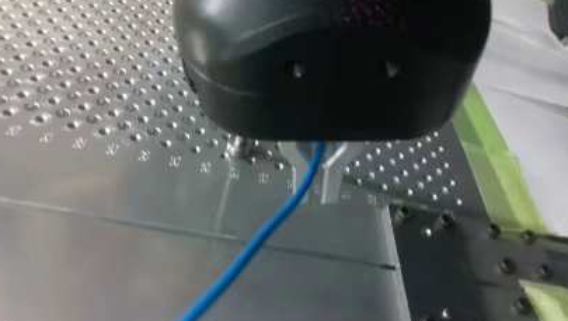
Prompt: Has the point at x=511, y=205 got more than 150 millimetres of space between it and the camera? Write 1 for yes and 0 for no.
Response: 1

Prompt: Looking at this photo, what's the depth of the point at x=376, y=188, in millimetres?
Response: It's 312 millimetres away.

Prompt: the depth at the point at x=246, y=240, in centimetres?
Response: Its depth is about 25.1 centimetres.

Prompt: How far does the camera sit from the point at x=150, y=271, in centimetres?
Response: Around 22.3 centimetres.

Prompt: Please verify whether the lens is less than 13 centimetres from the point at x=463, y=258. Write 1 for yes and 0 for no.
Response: 0

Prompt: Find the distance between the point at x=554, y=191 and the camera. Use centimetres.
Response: Around 36.7 centimetres.

